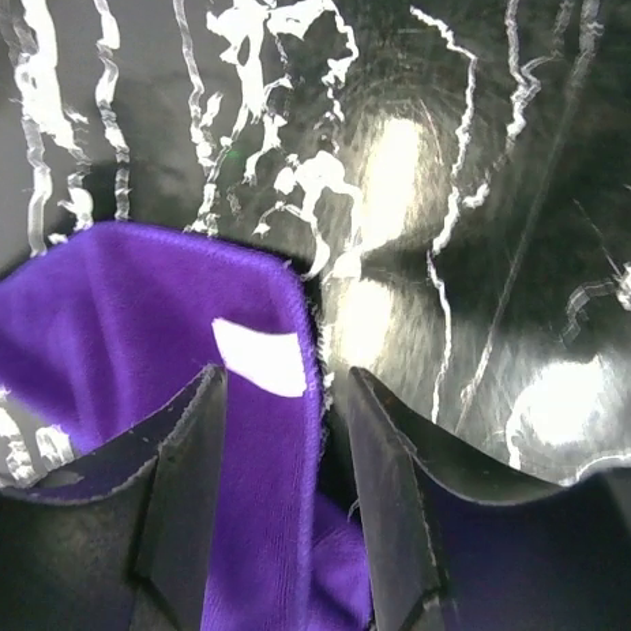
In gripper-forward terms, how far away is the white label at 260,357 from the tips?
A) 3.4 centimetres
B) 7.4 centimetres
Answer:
A
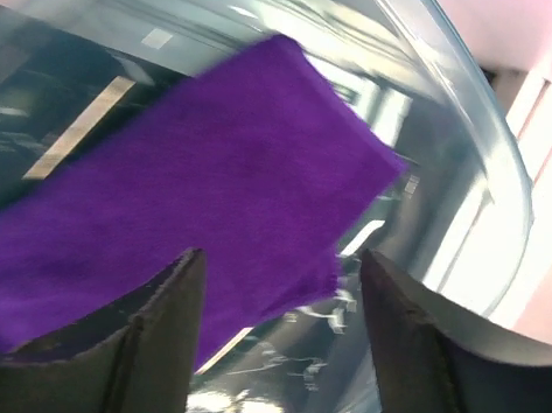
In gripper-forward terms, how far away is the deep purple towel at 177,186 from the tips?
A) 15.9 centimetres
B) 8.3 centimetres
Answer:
B
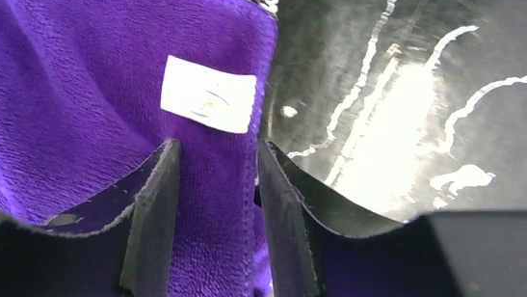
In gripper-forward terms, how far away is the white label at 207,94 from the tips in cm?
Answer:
1.3 centimetres
